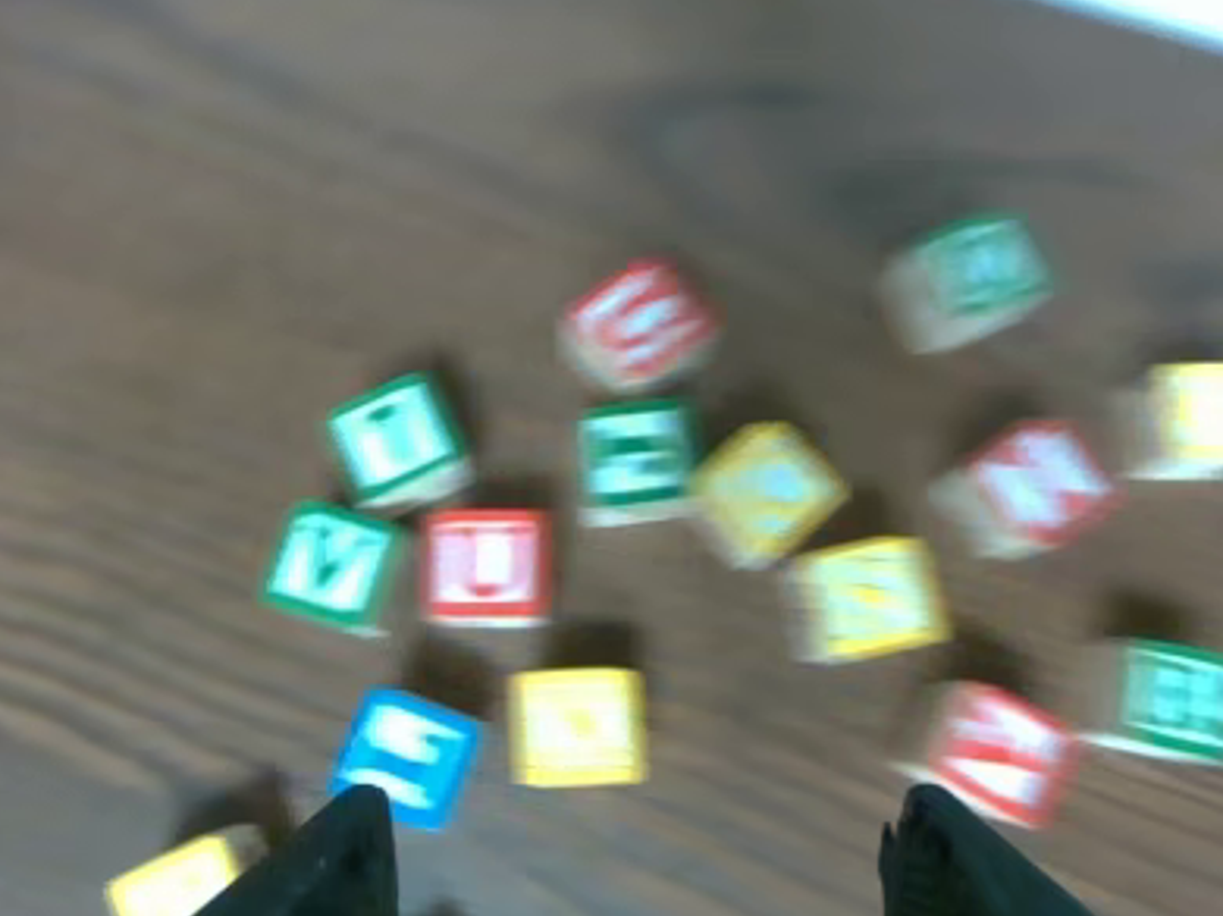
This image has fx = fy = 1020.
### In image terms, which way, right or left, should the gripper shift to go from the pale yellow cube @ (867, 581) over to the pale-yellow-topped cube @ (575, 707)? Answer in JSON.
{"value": "left"}

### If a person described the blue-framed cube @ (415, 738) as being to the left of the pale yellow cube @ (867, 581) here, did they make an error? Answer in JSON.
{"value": "no"}

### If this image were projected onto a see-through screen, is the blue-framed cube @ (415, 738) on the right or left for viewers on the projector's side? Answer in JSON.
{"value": "left"}

